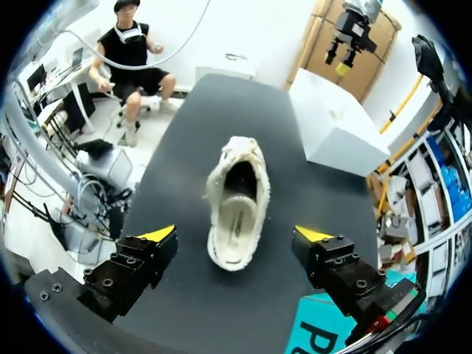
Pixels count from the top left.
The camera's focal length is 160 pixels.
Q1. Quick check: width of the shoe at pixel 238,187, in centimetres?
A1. The shoe at pixel 238,187 has a width of 8.4 cm.

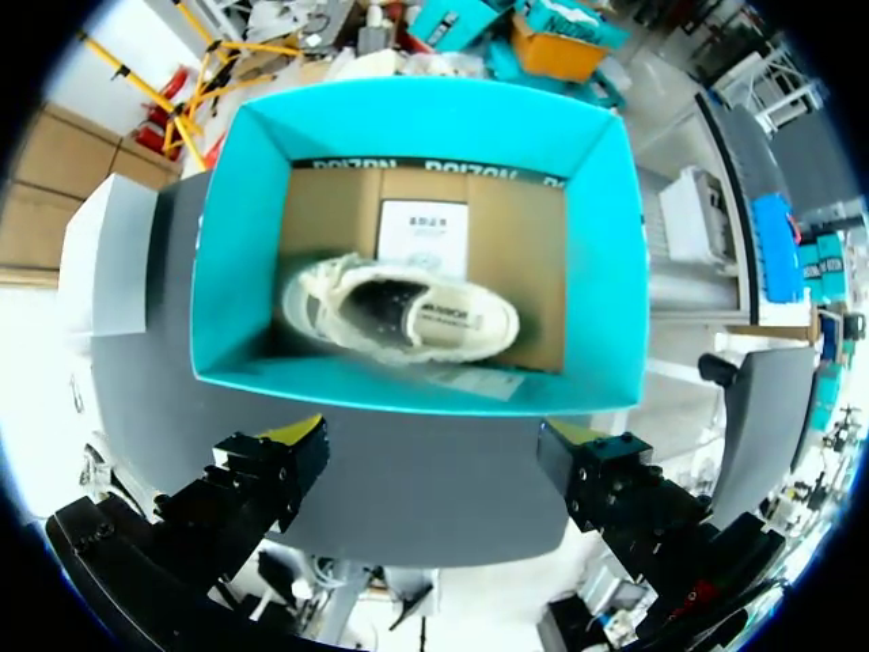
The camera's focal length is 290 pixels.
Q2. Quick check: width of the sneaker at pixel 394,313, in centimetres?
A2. The sneaker at pixel 394,313 has a width of 8.5 cm.

